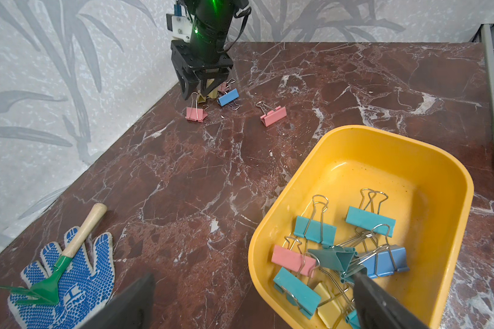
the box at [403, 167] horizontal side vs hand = right
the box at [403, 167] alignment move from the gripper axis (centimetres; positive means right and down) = [20.7, 3.3]
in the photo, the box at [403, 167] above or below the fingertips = above
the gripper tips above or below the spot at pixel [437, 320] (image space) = above
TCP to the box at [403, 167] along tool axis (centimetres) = 18.8
